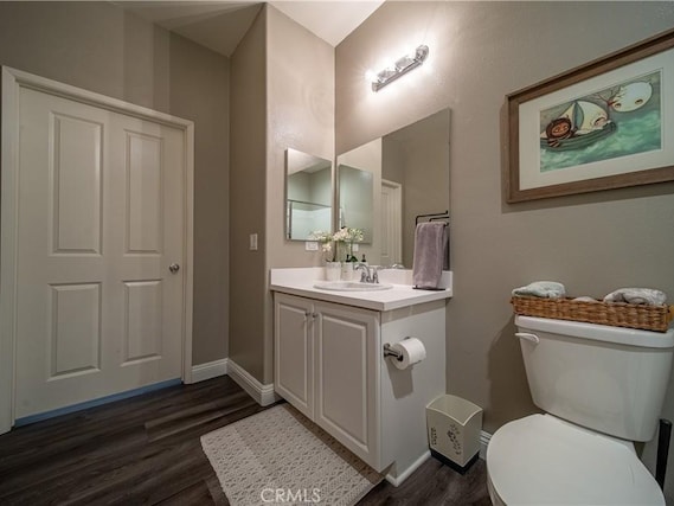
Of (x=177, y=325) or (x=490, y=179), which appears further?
(x=177, y=325)

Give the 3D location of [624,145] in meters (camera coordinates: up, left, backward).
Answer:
(0.38, -1.02, -0.91)

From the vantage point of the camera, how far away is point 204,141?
2227 millimetres

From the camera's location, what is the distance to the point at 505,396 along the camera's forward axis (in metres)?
1.19

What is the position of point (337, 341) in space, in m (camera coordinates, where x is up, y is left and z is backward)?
(-0.41, -0.01, -1.27)

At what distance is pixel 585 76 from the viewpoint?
984 mm

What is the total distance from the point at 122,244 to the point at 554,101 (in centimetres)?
257

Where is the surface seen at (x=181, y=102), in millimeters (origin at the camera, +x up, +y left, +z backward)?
(1142, 1166, -2128)

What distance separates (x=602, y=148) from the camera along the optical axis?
95 cm

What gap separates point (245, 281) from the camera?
2.06 meters

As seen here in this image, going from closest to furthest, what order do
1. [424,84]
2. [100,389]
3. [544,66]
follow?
[544,66]
[424,84]
[100,389]

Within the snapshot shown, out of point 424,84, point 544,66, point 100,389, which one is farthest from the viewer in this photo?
point 100,389

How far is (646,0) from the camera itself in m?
0.87

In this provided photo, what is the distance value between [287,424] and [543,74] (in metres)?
2.14

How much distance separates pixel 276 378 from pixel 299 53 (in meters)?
2.26

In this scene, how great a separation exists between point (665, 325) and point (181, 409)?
232 cm

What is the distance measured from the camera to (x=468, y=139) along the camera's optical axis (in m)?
1.33

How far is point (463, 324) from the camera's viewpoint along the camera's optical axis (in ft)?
4.39

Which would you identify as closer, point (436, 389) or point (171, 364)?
point (436, 389)

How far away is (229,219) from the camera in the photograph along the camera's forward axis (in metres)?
2.32

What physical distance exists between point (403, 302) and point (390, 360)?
245 millimetres

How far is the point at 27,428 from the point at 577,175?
3015 mm

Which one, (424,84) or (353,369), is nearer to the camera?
(353,369)
